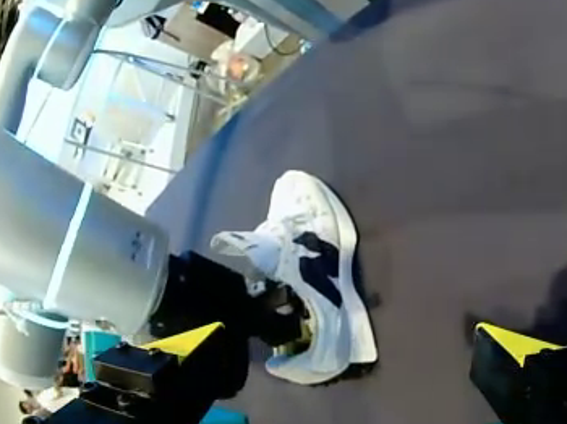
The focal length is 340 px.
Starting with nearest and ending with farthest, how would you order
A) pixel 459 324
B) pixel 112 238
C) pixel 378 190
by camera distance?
pixel 112 238
pixel 459 324
pixel 378 190

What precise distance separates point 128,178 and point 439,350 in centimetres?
465.7

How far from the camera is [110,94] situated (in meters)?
3.320

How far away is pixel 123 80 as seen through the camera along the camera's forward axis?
3.282 meters

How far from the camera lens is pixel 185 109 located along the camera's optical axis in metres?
3.316

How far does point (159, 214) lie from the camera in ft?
3.564

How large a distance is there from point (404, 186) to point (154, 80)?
3.693 metres

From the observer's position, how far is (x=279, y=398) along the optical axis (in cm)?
48.4

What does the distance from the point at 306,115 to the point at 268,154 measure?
0.366ft

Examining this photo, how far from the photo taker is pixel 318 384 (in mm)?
429

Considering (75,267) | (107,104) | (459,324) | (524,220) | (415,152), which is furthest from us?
(107,104)

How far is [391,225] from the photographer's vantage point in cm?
39.2

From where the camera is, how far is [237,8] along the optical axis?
868 millimetres

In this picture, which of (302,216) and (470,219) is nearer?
(470,219)

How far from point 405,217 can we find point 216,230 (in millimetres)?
459

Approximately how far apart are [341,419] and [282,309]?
0.654ft

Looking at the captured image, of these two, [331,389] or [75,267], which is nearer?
[75,267]

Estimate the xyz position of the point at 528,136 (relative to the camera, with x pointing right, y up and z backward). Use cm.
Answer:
(24.4, 7.6, -27.4)

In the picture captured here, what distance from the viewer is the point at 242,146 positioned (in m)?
0.721

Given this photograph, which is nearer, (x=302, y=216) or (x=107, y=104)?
(x=302, y=216)

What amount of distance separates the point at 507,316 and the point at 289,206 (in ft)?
0.960

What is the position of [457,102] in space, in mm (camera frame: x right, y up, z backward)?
(200, 129, -349)

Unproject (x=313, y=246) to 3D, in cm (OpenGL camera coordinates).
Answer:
(3.5, -4.1, -40.3)
